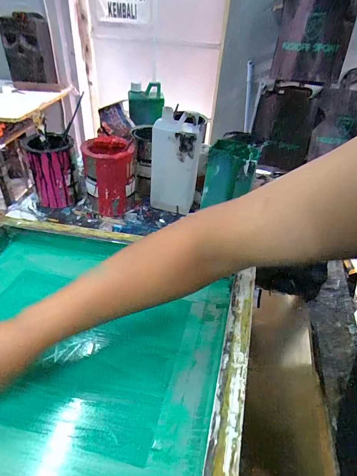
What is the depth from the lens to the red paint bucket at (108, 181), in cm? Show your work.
Edges: (109, 135), (108, 217)
Real size across the line of sight ≈ 18.3 cm
Size in the image = √((109 − 108)² + (217 − 135)²) = 82 px
Focal length ≈ 290 px
Distance from the camera = focal length × real size / size in the image = 290 × 18.3 / 82 = 64.7 cm
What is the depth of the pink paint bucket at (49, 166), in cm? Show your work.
Edges: (47, 132), (53, 209)
Real size across the line of sight ≈ 18.1 cm
Size in the image = √((53 − 47)² + (209 − 132)²) = 77 px
Distance from the camera = focal length × real size / size in the image = 290 × 18.1 / 77 = 68.2 cm
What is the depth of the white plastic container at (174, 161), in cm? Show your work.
Edges: (183, 112), (168, 212)
Real size across the line of sight ≈ 22.2 cm
Size in the image = √((183 − 168)² + (212 − 112)²) = 101 px
Distance from the camera = focal length × real size / size in the image = 290 × 22.2 / 101 = 63.7 cm
